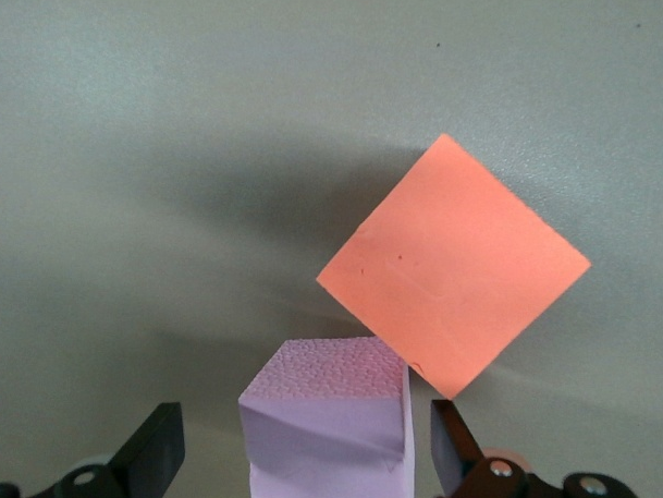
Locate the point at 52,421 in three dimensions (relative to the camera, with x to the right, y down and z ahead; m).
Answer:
(-0.161, 0.099, 0.241)

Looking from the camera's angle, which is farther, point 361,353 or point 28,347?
point 28,347

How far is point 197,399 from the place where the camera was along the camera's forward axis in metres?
0.219

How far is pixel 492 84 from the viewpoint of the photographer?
0.171 m

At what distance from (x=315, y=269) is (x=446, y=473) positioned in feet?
0.331

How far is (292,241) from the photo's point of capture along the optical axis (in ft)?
0.647

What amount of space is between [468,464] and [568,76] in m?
0.148

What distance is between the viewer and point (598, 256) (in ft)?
0.562

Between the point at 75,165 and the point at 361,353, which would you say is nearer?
the point at 361,353

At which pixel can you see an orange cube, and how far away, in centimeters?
(453, 265), 12.2 centimeters

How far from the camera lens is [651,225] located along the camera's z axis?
0.166m

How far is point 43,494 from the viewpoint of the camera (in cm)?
10.5

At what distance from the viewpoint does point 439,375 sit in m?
0.125

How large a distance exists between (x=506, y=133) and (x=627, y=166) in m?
0.048

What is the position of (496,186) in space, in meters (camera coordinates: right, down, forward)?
(0.046, -0.017, 0.118)

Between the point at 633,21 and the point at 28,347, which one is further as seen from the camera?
the point at 28,347

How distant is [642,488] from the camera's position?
0.589ft

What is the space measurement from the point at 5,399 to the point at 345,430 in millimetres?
226
